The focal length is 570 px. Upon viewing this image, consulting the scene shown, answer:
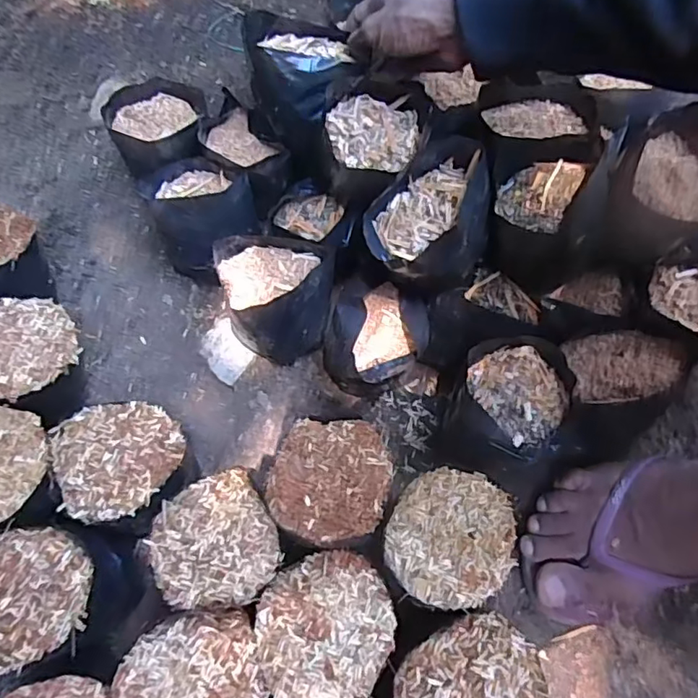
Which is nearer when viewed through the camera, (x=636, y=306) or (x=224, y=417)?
(x=636, y=306)

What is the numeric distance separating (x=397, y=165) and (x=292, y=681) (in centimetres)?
40.5

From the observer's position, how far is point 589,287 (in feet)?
1.634

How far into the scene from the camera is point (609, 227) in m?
0.460

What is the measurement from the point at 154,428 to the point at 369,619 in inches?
8.20

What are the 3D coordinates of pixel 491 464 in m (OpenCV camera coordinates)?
(0.130, 0.105, 0.518)

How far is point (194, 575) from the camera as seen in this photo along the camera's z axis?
0.393 metres

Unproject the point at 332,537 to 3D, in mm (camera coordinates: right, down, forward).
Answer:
(-12, 130, 393)

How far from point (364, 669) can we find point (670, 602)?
0.281 m

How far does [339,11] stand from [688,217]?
1.465ft

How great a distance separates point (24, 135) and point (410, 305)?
1.721 ft

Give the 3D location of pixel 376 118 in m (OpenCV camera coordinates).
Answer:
(0.024, -0.204, 0.504)

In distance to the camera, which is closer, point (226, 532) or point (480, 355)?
point (226, 532)

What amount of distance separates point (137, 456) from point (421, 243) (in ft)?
0.889

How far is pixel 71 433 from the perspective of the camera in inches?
16.71

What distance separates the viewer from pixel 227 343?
56.7 centimetres

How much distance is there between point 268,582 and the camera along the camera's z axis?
395 mm

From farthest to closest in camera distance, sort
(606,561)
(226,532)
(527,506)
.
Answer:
1. (527,506)
2. (606,561)
3. (226,532)

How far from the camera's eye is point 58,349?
0.447 metres

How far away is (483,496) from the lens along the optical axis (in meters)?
0.403

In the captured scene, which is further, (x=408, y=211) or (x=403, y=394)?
(x=403, y=394)

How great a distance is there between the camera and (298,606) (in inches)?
15.10

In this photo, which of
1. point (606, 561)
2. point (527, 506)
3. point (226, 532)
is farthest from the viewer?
point (527, 506)
